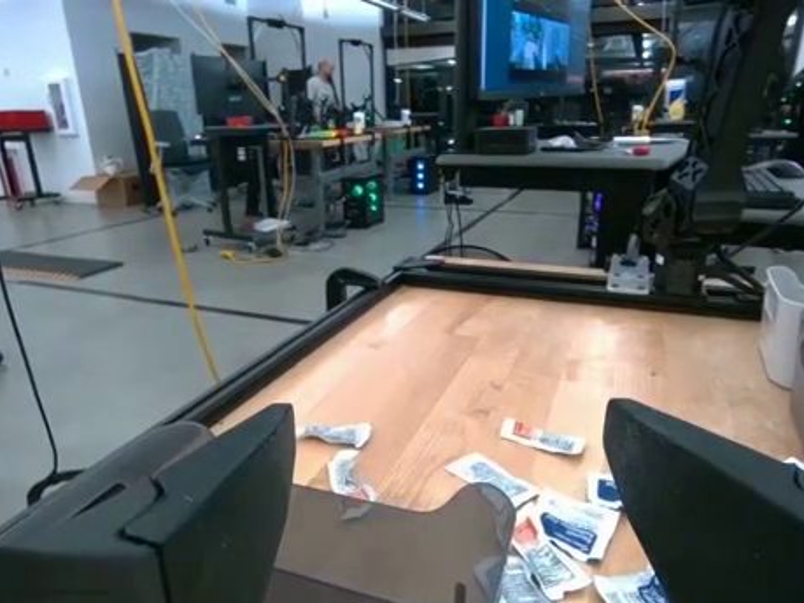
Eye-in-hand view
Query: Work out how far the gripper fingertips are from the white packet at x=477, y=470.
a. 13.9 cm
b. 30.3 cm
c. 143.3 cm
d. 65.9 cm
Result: b. 30.3 cm
